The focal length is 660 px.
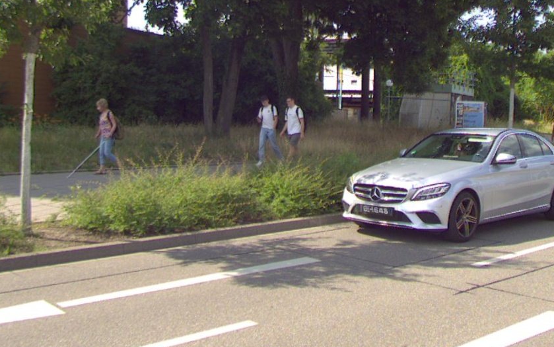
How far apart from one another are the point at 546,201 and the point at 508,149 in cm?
94

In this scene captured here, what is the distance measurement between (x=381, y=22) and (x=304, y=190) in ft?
40.1

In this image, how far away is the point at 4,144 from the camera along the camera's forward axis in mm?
15640

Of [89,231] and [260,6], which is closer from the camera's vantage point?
[89,231]

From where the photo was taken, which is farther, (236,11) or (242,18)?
(242,18)

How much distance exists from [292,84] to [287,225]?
17808 millimetres

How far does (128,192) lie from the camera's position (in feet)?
28.1

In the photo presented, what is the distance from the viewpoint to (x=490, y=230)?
9.16 m

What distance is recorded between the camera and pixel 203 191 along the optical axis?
9088 mm

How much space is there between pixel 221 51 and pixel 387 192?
25.5m

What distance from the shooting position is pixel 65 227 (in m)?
8.57

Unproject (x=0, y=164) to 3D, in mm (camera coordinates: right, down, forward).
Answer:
(-5538, -181, 13342)

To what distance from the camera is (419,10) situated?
76.6 ft

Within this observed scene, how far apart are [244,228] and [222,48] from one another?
21.9m

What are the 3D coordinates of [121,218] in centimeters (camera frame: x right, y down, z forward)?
(-193, 53, 827)

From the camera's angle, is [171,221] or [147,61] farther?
[147,61]

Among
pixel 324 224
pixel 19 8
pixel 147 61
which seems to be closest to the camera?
pixel 19 8

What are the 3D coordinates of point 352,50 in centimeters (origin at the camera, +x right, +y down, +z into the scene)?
(254, -395, 2164)

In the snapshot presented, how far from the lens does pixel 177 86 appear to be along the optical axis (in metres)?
30.1

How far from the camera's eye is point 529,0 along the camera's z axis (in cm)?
1472

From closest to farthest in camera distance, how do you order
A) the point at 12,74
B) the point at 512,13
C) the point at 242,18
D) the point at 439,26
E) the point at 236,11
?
the point at 512,13
the point at 236,11
the point at 242,18
the point at 439,26
the point at 12,74

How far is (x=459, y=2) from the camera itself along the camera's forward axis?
64.3 ft

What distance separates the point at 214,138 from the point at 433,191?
501 inches
